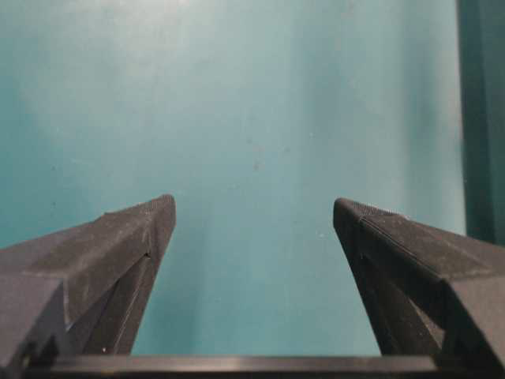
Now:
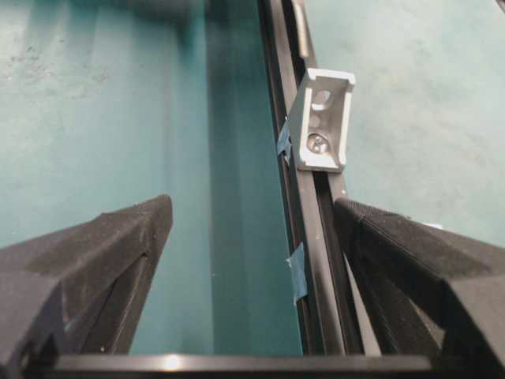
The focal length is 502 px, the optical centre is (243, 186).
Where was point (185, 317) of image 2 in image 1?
[443, 213]
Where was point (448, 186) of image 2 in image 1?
out of view
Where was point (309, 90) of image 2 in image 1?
out of view
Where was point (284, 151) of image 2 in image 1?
out of view
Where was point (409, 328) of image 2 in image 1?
on the gripper
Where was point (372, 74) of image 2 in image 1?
out of view
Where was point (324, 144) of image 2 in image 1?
out of view
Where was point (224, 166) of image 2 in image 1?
[472, 86]
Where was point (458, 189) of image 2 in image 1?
out of view
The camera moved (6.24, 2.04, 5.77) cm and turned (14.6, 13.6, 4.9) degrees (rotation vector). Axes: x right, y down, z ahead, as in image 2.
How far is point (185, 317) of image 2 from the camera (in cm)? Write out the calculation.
In image 1: (443, 213)
Lens distortion: small
With the camera's turn undone = (443, 213) rotated by (-14.6, -13.6, -4.9) degrees = (327, 328)
Parallax in x = 327 - 185 = 142 px
Pixels from centre = 327 - 243 = 84 px
Depth = (focal length × move right - pixels from centre × move ahead) / parallax = (502 × 6.24 - 84 × 5.77) / 142 = (3132.48 - 484.68) / 142 = 2647.8 / 142 = 18.6 cm
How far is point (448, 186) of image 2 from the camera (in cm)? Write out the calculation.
In image 1: out of view, so can't triangulate
Depth ≈ 25.9 cm
